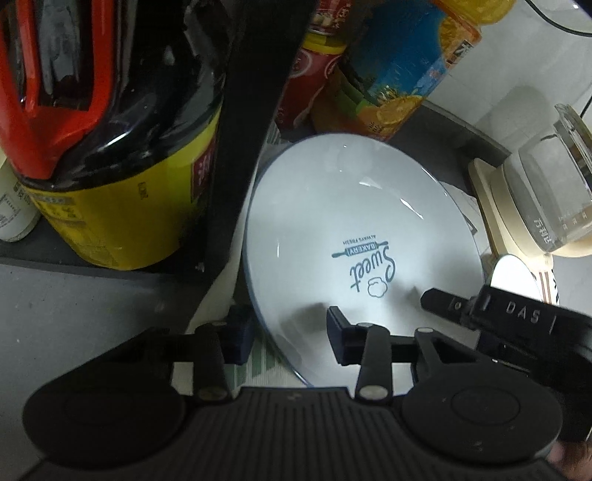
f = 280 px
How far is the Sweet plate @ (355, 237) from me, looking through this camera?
21.1 cm
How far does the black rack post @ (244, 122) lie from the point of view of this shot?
5.1 cm
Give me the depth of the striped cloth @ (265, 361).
15.7 cm
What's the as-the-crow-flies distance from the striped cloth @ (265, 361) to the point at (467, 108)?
38.3 cm
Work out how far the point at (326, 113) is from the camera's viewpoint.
21.9 cm
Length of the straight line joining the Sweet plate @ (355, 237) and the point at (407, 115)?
11.5 cm
